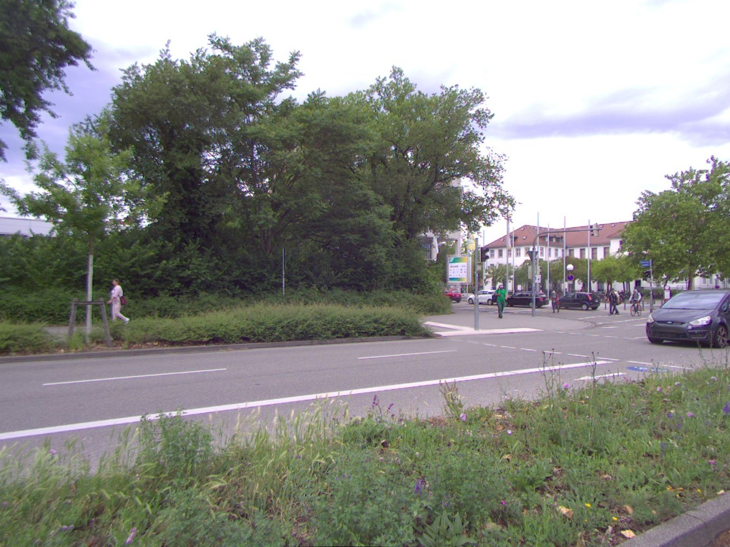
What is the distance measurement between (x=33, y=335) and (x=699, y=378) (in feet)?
41.0

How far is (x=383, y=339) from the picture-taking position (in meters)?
13.3

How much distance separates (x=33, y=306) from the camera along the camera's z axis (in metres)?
14.7

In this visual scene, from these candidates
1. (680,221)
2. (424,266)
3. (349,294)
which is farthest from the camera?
(680,221)

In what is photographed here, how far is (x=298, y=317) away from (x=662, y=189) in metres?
42.1

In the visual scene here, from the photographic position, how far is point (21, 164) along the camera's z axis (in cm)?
984

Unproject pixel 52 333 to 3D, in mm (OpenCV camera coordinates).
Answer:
(-7763, 1445, 10855)

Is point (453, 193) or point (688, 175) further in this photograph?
point (688, 175)

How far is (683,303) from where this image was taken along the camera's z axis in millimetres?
14150

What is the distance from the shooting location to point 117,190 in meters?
11.4

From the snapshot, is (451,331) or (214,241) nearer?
(451,331)

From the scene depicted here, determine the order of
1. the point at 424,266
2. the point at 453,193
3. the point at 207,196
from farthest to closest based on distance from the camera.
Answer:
the point at 453,193, the point at 424,266, the point at 207,196

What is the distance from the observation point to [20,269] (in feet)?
50.1

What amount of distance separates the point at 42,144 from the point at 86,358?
16.1 ft

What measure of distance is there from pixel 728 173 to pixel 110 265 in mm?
47770

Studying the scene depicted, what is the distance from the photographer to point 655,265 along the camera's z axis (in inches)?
1737

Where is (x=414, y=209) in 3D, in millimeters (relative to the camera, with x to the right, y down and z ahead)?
(3249, -4101, 30237)

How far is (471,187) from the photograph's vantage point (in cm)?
3645

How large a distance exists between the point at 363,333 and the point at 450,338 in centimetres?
268

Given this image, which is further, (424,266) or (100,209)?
(424,266)

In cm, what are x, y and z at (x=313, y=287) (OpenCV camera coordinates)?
(-247, 65, 2135)

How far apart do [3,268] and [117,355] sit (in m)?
8.77

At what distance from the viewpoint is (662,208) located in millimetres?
41910
